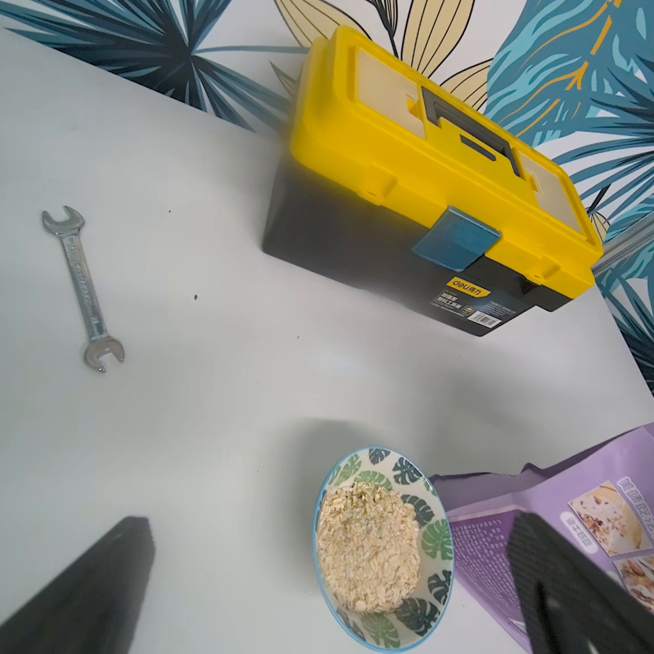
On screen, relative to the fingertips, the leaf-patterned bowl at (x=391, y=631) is lower.
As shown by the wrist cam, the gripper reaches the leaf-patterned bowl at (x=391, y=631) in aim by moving down.
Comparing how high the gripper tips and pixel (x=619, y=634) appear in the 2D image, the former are higher.
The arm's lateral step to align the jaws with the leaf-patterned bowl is 4.3 centimetres right.
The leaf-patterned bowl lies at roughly 26.0 centimetres from the camera.
